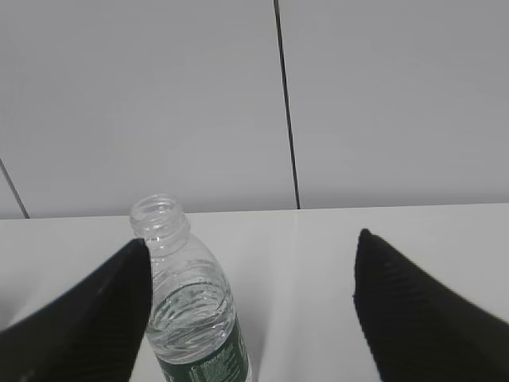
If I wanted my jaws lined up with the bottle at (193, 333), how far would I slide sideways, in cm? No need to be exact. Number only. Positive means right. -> -4
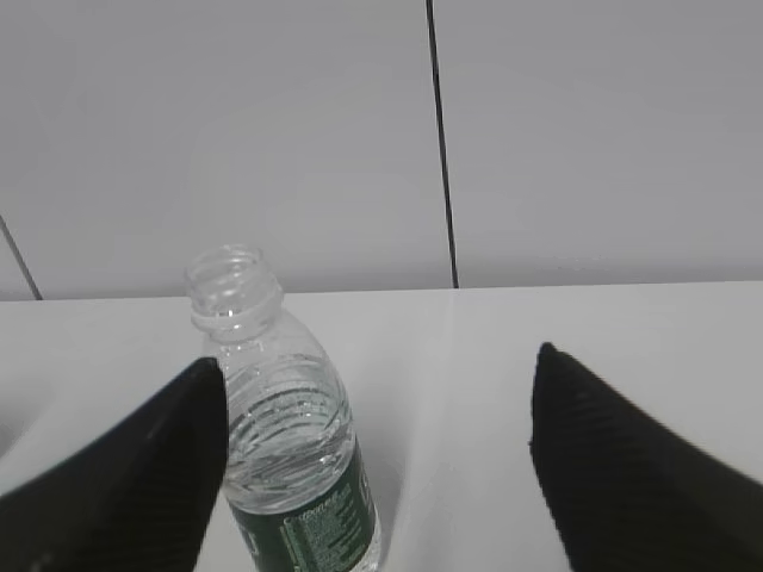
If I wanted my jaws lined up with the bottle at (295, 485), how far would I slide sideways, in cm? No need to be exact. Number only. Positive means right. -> -3
